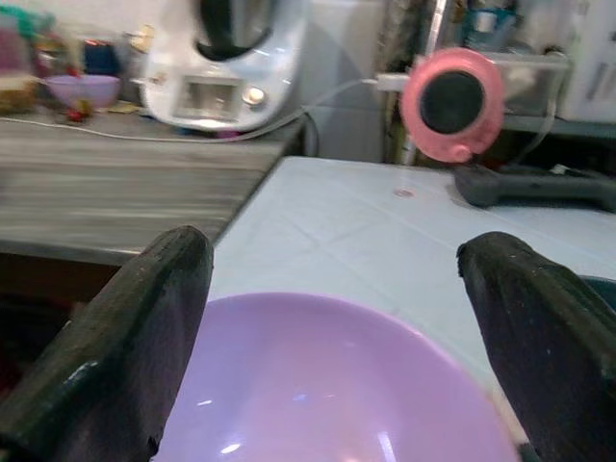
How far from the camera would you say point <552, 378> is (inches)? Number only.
2.6
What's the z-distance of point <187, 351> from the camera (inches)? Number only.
3.4
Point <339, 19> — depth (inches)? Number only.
33.9
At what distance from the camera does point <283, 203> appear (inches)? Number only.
17.9
